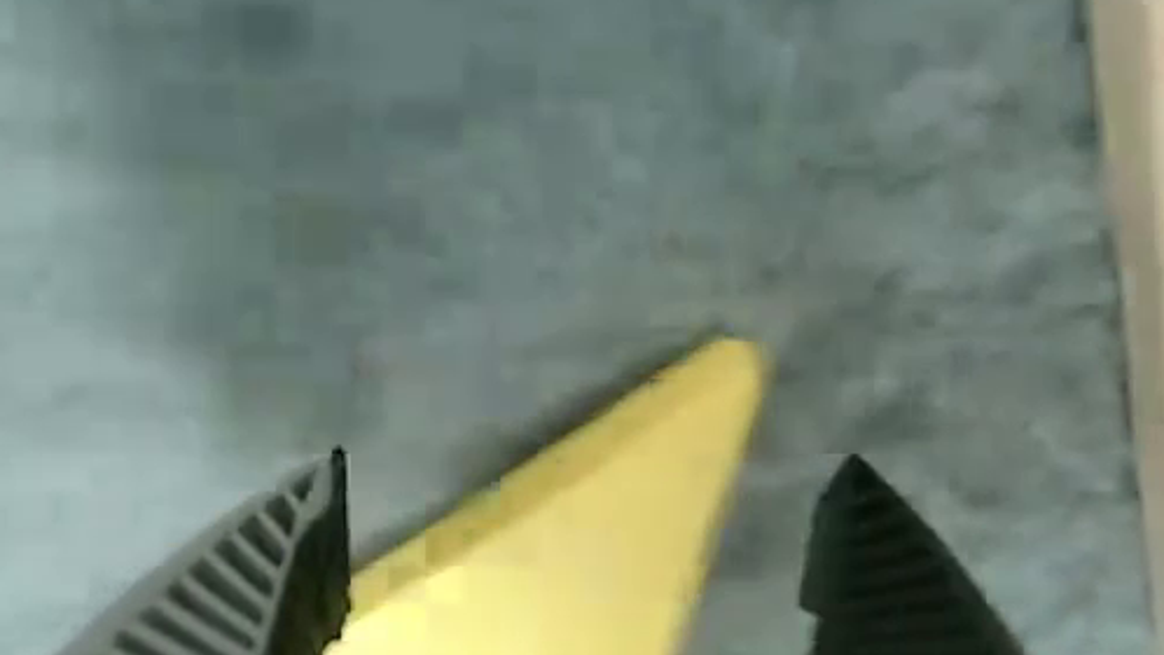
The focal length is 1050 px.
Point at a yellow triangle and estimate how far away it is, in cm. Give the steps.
Position in the image: (506, 646)
Opposite edges: (437, 523), (691, 610)
Span in pixels = sqrt((691 - 437)^2 + (610 - 523)^2) = 268 px
Physical span ≈ 3.8 cm
Depth = focal length * physical span / span in pixels = 1050 * 3.8 / 268 = 14.9 cm
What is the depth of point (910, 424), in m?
0.139
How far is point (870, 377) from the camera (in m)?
0.135
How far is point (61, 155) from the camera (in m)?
0.118
